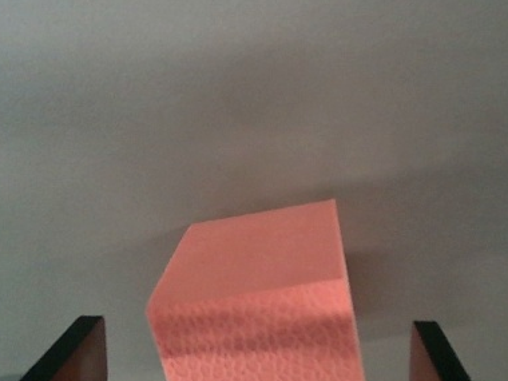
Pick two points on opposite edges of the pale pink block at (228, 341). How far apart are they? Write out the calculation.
Actual span ~ 5.7 cm
Edges: (159, 353), (354, 320)
Span in pixels = sqrt((354 - 159)**2 + (353 - 320)**2) = 198 px
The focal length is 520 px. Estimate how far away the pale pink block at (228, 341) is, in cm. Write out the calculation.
Distance from the camera = focal length * actual span / span in pixels = 520 * 5.7 / 198 = 15.0 cm
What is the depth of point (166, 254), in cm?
21.1
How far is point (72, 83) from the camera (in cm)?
18.0
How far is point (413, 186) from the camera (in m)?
0.20
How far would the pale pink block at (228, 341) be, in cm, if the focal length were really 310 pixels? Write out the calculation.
Distance from the camera = focal length * actual span / span in pixels = 310 * 5.7 / 198 = 8.9 cm
